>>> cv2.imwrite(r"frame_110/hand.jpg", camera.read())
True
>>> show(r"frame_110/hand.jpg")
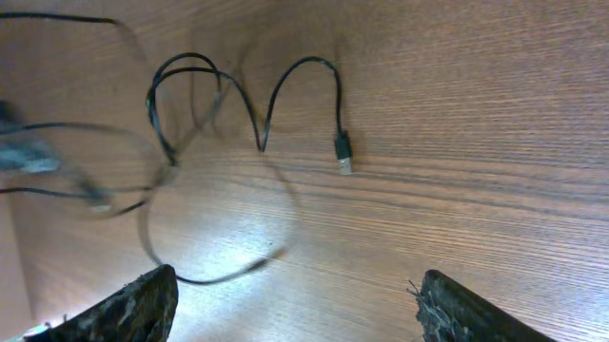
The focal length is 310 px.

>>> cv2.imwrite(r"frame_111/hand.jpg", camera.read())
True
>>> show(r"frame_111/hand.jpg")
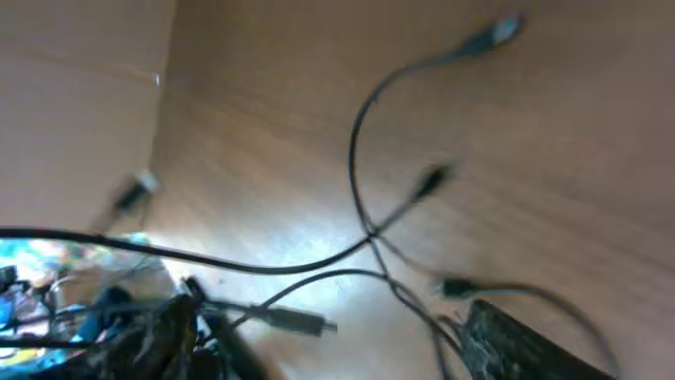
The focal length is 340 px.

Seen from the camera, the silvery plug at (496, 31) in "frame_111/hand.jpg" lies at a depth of 26.1 centimetres.
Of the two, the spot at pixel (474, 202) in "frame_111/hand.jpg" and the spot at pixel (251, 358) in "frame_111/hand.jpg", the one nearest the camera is the spot at pixel (474, 202) in "frame_111/hand.jpg".
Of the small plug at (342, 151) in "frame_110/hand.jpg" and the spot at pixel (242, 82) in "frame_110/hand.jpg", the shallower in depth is the small plug at (342, 151) in "frame_110/hand.jpg".
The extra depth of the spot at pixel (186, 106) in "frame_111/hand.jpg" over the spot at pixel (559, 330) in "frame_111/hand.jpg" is 48.9 centimetres.
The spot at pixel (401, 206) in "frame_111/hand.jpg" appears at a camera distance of 31.5 centimetres.
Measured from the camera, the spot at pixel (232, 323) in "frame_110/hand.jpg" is 35.8 centimetres away.
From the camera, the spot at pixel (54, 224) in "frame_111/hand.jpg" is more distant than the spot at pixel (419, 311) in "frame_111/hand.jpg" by 47.0 centimetres.
